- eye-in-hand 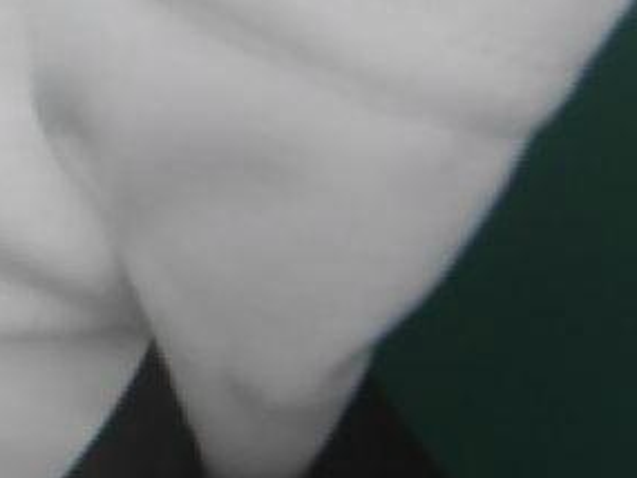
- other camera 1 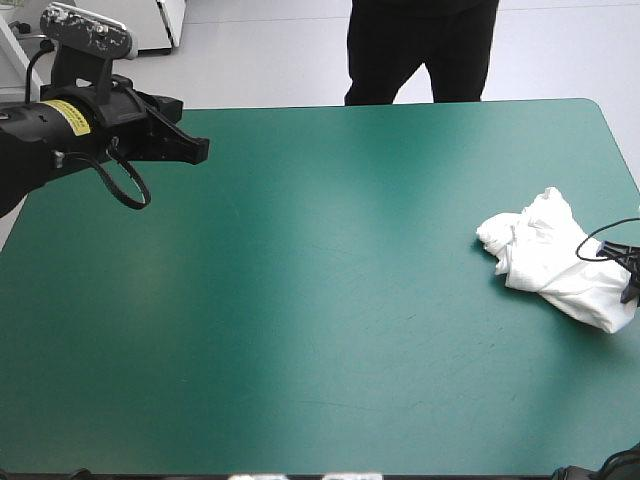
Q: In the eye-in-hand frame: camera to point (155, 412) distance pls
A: 10.0 centimetres
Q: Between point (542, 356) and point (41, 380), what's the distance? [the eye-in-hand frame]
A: 7.3 centimetres
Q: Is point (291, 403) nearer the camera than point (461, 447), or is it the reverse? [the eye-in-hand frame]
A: point (291, 403)
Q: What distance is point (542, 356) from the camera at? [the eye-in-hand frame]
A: 16.9 centimetres
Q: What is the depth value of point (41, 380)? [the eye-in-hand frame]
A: 14.9 centimetres
